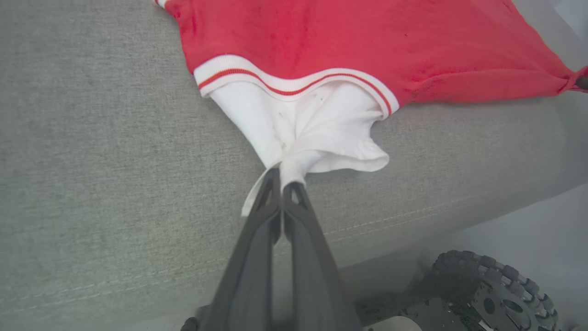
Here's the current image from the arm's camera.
Question: Does point (138,175) appear closer to the camera than point (370,224) in this picture?
Answer: Yes.

Question: What's the range from the camera to point (470,129)? Reply in plain English.
Answer: I'd estimate 219 mm.

Question: depth check: point (453,59) vs point (178,275), which is farther
Reply in plain English.
Answer: I'd go with point (453,59).

Question: What's the camera depth reading for point (94,308)? Reply in plain English.
Answer: Maybe 118 mm.

Question: distance from camera to point (379,179)? Reply in plain English.
Answer: It's 183 mm away.

Question: Distance, point (178,275) to point (470,129)? Reply in plain English.
Answer: About 278 mm, straight-line.

